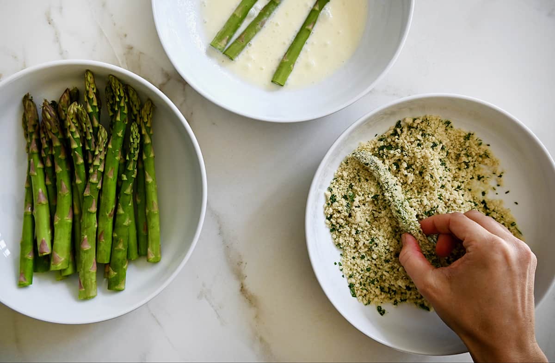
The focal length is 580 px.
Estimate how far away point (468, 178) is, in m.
0.47
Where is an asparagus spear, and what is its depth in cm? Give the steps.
Pixel: (111, 166)
Edge pixels: (103, 263), (118, 80)
Span in pixels = √((118 - 103)² + (263 - 80)²) = 184 px
Actual span ≈ 14.4 cm
Distance = focal length · actual span / span in pixels = 580 · 14.4 / 184 = 45.4 cm
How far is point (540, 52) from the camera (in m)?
0.49
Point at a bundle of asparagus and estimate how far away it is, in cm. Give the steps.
Pixel: (81, 184)
Edge pixels: (81, 297), (92, 75)
Span in pixels = √((92 - 81)² + (297 - 75)²) = 222 px
Actual span ≈ 17.6 cm
Distance = focal length · actual span / span in pixels = 580 · 17.6 / 222 = 46.0 cm
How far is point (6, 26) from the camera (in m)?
0.47
